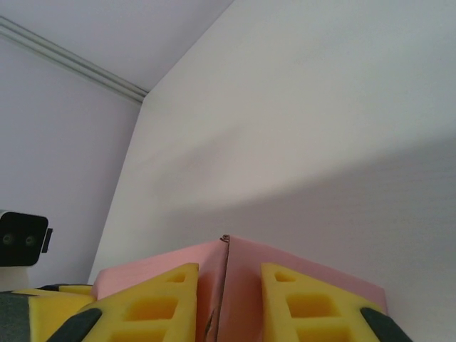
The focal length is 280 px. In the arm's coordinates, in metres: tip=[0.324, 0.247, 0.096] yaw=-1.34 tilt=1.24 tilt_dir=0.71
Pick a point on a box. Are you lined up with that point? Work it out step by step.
Box: at (246, 256)
Going straight down, the gripper lands at: (232, 276)
Offset right in the image ≈ 0.009 m
Offset up in the image ≈ 0.005 m
Image right, in the arm's axes = (cos(yaw), sin(yaw)) = (cos(-1.34), sin(-1.34)) = (0.229, -0.973)
Image up, in the arm's axes = (-sin(yaw), cos(yaw)) = (0.973, 0.229)
Move = offset right × image right + offset up × image up = 0.009 × (0.229, -0.973) + 0.005 × (0.973, 0.229) = (0.007, -0.008) m
New position = tip + move = (0.324, 0.247) + (0.007, -0.008) = (0.331, 0.239) m
Distance to move = √(0.007² + (-0.008)²) = 0.011 m
Lined up (within 0.02 m)? 0.011 < 0.02, so yes
